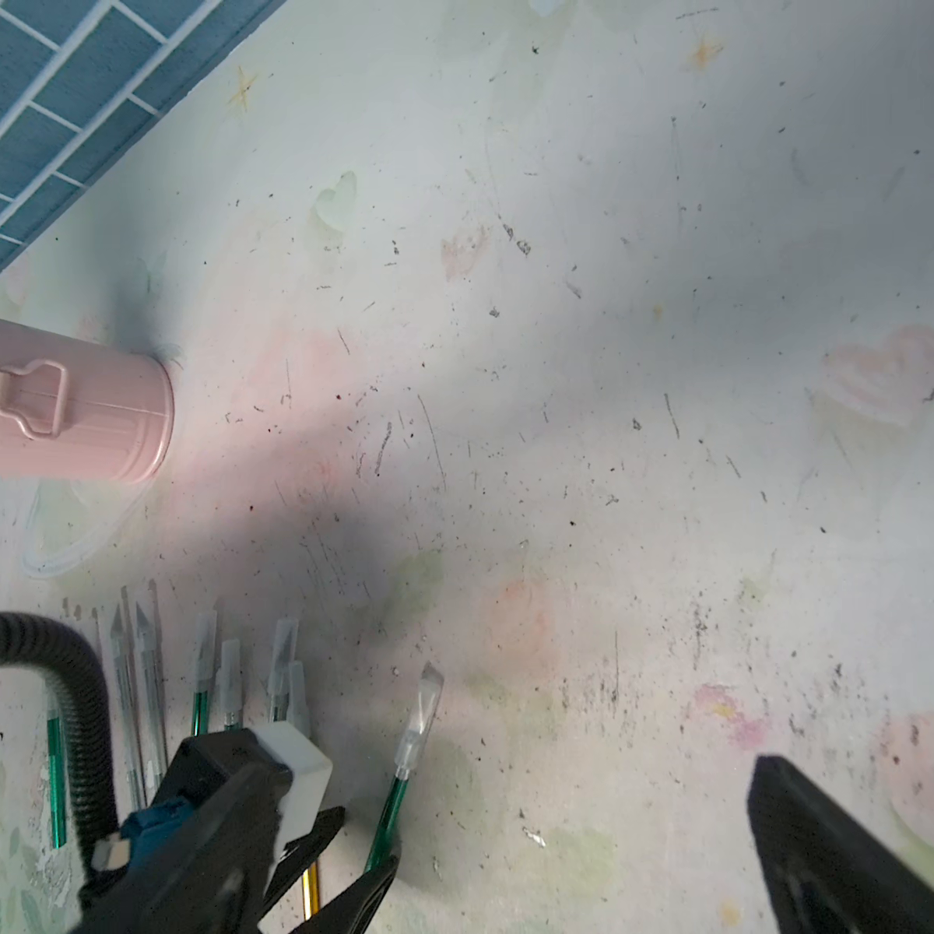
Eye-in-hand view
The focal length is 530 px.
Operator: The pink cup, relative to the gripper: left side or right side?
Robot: Left.
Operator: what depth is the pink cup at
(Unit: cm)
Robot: About 31.9 cm.
